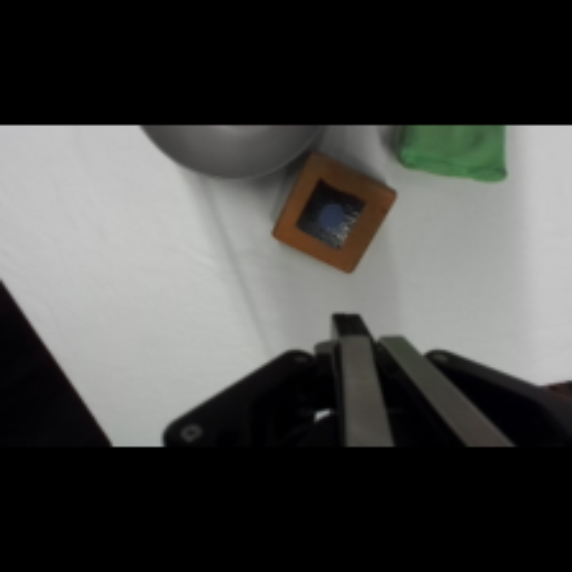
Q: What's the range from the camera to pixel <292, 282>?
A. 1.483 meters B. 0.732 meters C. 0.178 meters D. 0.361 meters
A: D
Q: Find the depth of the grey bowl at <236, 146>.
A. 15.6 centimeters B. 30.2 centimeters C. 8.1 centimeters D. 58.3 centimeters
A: B
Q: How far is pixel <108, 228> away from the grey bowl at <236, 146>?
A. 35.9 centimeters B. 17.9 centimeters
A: B
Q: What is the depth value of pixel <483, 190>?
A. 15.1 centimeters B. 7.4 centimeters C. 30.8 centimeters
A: C
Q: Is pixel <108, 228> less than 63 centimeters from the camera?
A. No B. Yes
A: B
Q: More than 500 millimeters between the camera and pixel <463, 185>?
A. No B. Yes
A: A
